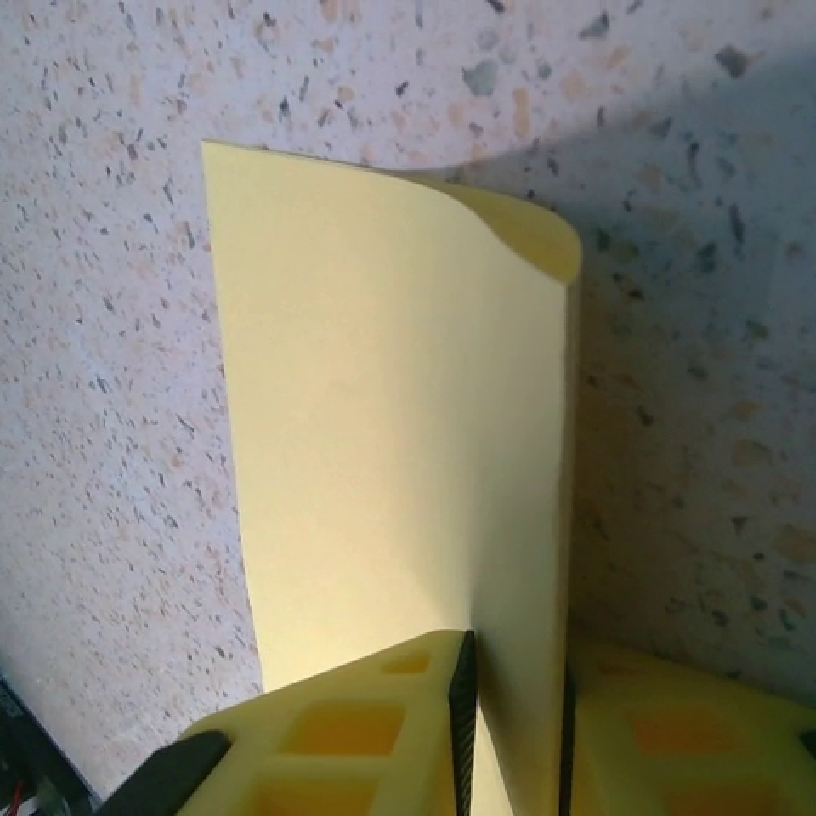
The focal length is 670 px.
the paper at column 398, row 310 relative to gripper ... left: 0.01 m; up: 0.05 m; forward: 0.02 m
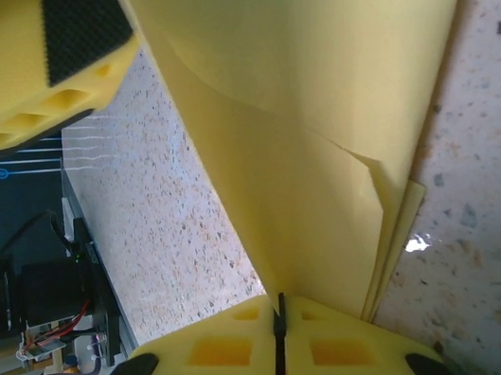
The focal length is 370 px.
the pale-yellow paper sheet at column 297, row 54 relative to gripper ... right: 0.00 m; up: 0.06 m; forward: 0.02 m
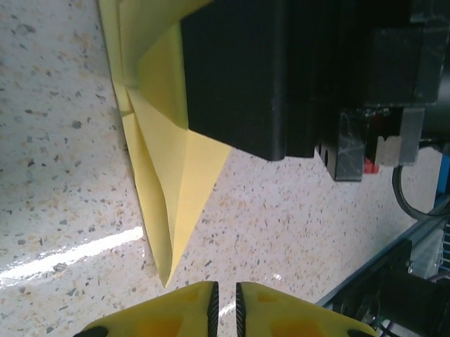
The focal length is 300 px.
the paper at column 178, row 162 relative to gripper ... left: 0.03 m; up: 0.01 m; forward: 0.08 m
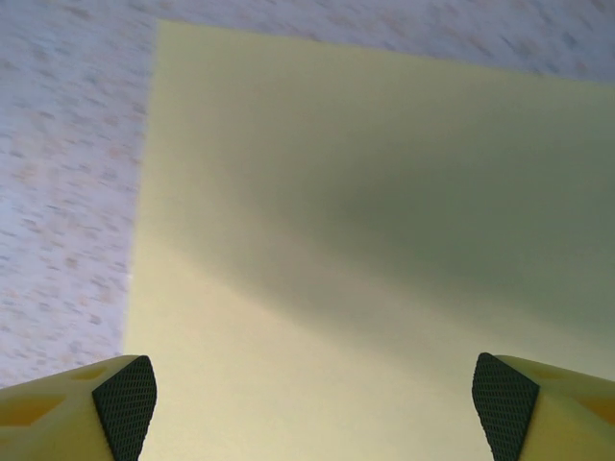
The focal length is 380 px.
the paper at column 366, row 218 relative to gripper ... right: 0.02 m; up: 0.02 m; forward: 0.05 m
